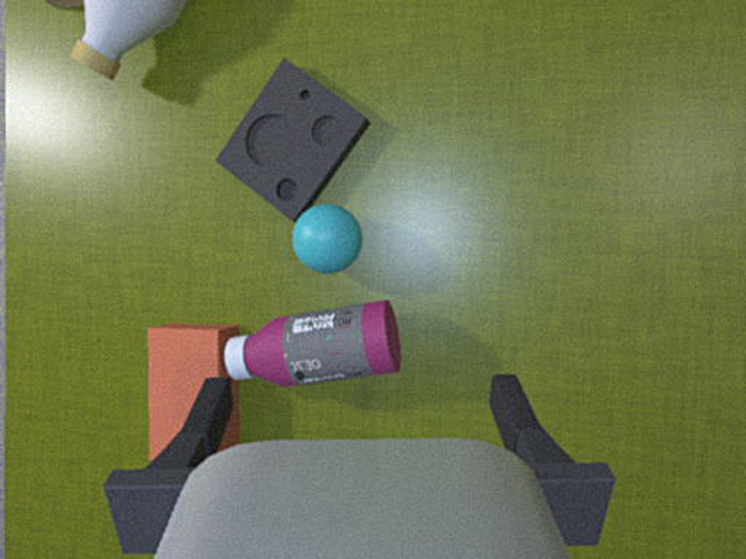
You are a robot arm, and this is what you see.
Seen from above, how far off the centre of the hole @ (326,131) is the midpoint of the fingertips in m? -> 0.150
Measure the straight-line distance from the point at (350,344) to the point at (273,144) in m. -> 0.157
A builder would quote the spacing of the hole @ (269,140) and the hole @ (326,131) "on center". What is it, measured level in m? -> 0.042
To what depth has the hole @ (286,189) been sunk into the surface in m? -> 0.007
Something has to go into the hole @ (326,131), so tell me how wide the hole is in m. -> 0.021
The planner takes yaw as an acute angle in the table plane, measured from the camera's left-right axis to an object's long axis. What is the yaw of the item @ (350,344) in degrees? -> 10
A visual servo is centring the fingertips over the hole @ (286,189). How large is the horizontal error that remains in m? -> 0.135
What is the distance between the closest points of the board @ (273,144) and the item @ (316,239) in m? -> 0.008
